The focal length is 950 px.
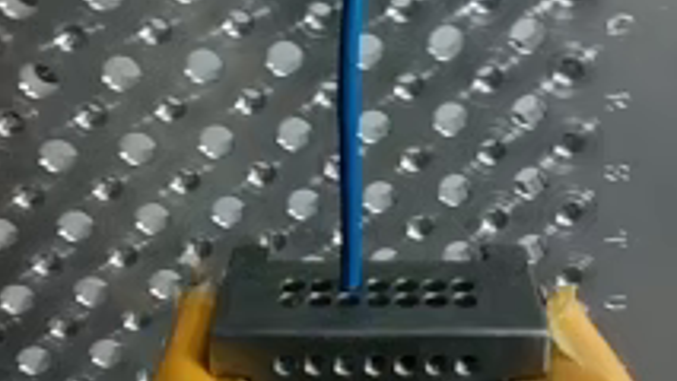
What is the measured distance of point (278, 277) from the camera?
12.6cm

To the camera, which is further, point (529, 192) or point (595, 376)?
point (529, 192)

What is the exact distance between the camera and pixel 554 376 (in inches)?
4.53

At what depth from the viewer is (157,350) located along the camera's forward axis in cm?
27.0

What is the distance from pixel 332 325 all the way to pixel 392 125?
0.435 ft

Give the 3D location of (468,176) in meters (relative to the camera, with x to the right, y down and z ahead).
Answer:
(0.034, -0.004, 0.249)

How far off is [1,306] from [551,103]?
0.513 feet

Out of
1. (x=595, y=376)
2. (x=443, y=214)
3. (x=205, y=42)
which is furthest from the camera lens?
(x=443, y=214)

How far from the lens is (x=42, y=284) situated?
26.0cm

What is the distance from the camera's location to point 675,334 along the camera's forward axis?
0.272 meters

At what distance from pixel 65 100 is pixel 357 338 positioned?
0.148m

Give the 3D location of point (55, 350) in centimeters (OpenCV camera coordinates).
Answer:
(-7.9, 4.5, 26.9)

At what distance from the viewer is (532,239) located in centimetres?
25.8

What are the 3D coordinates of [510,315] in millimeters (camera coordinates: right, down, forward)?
(21, 15, 116)

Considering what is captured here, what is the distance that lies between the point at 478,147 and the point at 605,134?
0.108 ft

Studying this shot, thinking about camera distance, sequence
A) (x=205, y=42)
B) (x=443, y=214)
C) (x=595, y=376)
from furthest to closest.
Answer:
1. (x=443, y=214)
2. (x=205, y=42)
3. (x=595, y=376)

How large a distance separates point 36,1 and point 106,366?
0.342ft

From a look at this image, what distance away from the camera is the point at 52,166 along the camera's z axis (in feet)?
0.807

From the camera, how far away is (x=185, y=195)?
0.820 ft

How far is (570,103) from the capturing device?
241 millimetres

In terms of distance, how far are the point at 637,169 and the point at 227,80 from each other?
4.29 inches

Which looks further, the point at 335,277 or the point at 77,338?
the point at 77,338

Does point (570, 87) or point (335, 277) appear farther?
point (570, 87)
